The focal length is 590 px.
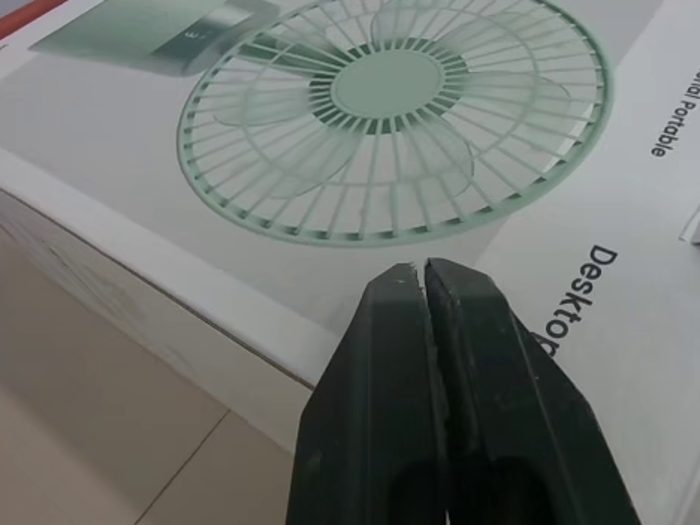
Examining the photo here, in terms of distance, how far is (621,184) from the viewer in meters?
0.110

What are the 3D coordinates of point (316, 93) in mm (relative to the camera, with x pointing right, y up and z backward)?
(-9, 44, -152)

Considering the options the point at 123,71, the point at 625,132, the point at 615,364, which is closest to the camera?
the point at 615,364

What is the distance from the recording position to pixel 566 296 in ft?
0.321

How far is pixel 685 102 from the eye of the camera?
0.121m

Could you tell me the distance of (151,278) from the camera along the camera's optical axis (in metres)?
0.125

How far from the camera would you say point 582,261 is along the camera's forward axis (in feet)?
0.333

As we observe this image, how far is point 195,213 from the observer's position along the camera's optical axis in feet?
0.439

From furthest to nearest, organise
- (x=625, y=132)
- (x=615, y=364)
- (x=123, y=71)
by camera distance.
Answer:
(x=123, y=71) → (x=625, y=132) → (x=615, y=364)

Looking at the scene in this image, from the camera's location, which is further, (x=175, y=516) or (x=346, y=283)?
(x=175, y=516)

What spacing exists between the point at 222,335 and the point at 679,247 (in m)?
0.086

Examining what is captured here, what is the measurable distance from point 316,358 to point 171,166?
0.071m

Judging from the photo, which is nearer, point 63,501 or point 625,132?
point 625,132

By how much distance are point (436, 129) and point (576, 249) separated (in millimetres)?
46

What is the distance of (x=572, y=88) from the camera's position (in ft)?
0.431

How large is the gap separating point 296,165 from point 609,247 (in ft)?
0.231

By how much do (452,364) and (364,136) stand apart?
0.078 m

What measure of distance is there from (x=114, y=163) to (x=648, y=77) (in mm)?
132

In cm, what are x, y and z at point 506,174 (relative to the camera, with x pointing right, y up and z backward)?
(3.2, 1.8, -11.9)

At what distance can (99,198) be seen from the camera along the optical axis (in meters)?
0.146

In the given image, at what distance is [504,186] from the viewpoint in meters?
0.116

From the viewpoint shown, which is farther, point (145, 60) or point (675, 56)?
point (145, 60)

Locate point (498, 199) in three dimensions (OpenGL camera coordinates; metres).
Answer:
(0.029, 0.012, -0.114)
